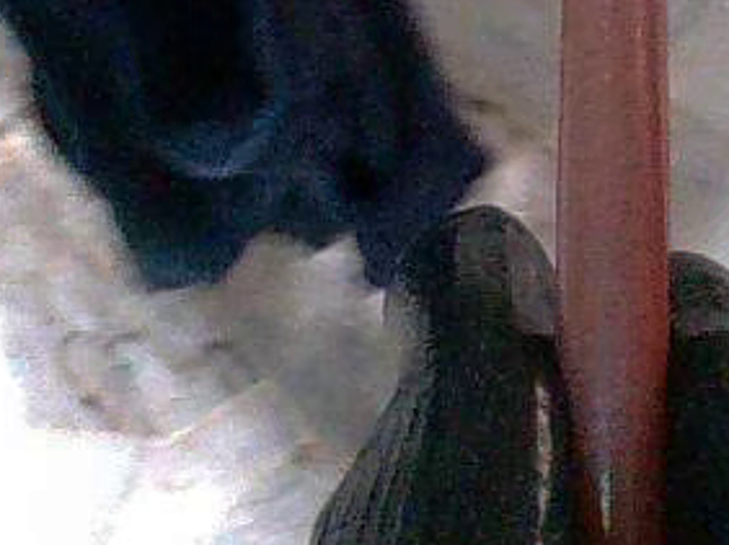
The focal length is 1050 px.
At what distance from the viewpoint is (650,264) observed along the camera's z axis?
0.07 m

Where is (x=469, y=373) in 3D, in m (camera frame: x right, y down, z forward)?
(0.007, 0.006, 0.067)

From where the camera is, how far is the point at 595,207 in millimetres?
72

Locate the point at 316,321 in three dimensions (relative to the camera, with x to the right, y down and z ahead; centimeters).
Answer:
(-3.5, 3.8, 83.0)

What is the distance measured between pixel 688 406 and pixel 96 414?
31.10 inches

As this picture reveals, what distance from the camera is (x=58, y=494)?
0.79 m

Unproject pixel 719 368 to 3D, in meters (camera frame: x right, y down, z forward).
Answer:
(0.024, 0.006, 0.068)

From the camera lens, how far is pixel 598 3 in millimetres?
78

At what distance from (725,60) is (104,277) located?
55.7 centimetres

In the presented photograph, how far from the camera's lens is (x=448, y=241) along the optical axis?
8.8 centimetres

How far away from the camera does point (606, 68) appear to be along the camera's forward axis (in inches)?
3.00

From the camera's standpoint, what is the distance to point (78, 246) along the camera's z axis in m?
0.89

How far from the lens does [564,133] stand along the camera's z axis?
0.260ft

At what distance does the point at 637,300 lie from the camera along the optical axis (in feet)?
0.22
